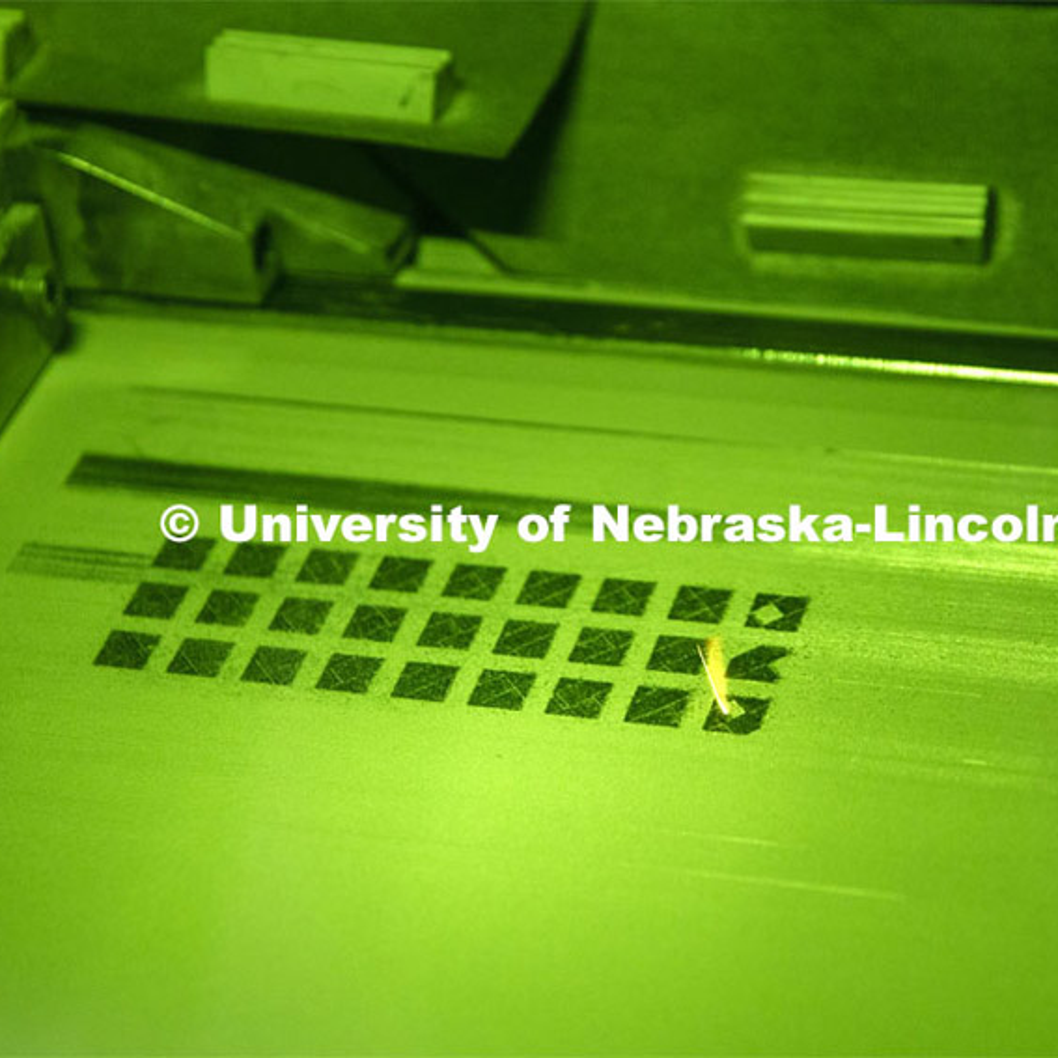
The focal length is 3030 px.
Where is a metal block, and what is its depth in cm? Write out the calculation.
Location: (329, 77)
Opposite edges: (204, 66), (450, 88)
Size in the image = sqrt((450 - 204)**2 + (88 - 66)**2) = 247 px
Real size ~ 5.8 cm
Depth = focal length * real size / size in the image = 3030 * 5.8 / 247 = 71.1 cm
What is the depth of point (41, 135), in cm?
71.7
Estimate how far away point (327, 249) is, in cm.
72.4
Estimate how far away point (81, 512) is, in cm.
66.4
